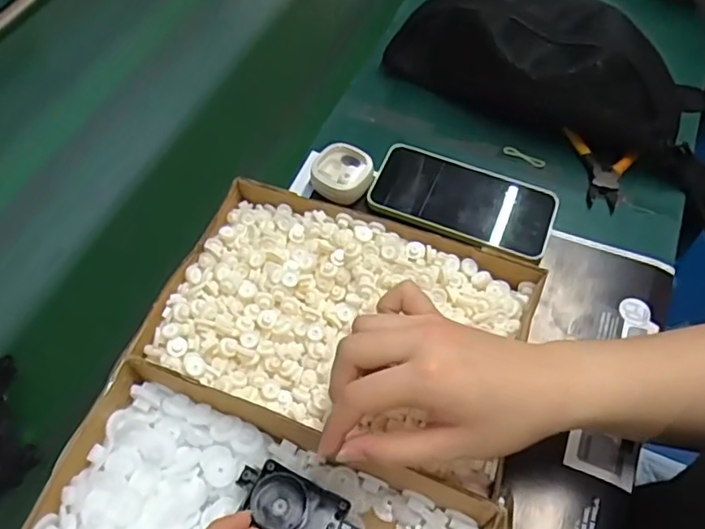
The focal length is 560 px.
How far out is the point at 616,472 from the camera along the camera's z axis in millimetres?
389

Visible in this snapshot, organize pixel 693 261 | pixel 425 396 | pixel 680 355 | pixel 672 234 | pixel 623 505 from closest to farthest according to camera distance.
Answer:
pixel 425 396 < pixel 680 355 < pixel 623 505 < pixel 672 234 < pixel 693 261

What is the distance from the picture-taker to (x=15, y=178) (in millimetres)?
956

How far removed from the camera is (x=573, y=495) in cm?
38.2

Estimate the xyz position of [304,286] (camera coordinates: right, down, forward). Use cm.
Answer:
(-3.6, 1.7, 42.6)

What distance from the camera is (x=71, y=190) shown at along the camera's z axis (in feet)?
3.333

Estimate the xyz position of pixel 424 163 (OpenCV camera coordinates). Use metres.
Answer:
(0.067, -0.094, 0.523)

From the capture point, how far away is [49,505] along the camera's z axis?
0.340 metres

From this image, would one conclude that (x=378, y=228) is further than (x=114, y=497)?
Yes

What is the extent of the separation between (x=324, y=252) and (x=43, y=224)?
0.792 metres

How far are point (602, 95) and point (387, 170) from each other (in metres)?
0.197

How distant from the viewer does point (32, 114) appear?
0.925 metres

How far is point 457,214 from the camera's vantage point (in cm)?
49.3

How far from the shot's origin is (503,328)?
0.405 meters

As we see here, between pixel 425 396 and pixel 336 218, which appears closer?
pixel 425 396

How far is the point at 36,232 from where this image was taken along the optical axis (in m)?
1.011

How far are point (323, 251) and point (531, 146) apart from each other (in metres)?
0.238

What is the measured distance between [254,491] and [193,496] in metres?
0.040

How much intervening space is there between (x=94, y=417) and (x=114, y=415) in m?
0.013

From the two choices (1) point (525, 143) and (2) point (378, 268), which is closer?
(2) point (378, 268)

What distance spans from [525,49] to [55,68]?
754 millimetres

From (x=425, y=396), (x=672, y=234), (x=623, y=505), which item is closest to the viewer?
(x=425, y=396)

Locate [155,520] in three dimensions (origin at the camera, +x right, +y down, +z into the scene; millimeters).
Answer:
(-119, 155, 342)
